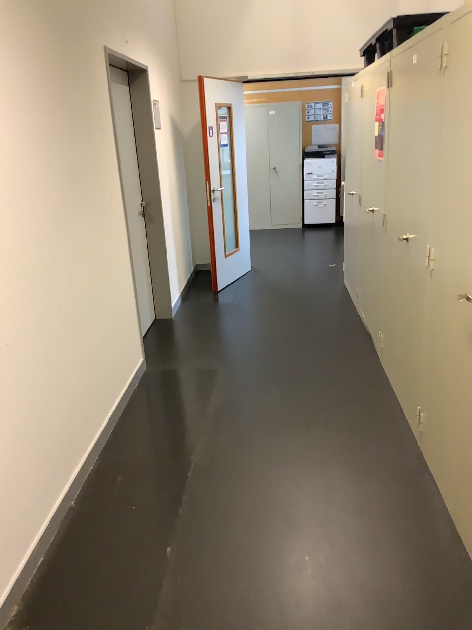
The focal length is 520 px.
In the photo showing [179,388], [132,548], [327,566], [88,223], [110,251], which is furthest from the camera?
[179,388]

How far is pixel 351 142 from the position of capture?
434 centimetres

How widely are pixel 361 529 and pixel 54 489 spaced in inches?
50.2

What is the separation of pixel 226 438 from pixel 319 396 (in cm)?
68

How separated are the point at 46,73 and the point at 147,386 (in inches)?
74.1

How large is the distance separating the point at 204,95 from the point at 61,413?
3567mm

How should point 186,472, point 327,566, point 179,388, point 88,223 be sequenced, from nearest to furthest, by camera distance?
point 327,566, point 186,472, point 88,223, point 179,388

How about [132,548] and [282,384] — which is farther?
[282,384]

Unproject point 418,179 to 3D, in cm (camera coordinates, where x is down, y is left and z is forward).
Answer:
(-59, -84, 240)

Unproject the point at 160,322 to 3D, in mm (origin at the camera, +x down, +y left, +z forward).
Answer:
(122, 644, 4480)

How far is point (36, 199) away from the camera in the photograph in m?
2.05

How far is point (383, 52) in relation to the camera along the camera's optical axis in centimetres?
344

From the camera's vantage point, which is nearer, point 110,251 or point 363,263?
point 110,251

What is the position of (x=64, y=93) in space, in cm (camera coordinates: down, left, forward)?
(-97, 78, 237)

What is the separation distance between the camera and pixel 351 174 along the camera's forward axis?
4430 mm

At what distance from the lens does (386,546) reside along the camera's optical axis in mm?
1976

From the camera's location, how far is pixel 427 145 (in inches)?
87.9

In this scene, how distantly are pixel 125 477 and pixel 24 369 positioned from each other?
0.82 metres

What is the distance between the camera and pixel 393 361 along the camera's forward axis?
309 cm

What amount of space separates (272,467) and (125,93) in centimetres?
294

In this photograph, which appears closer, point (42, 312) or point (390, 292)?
point (42, 312)

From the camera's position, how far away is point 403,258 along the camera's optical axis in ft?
8.96

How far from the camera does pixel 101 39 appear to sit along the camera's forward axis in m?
2.89
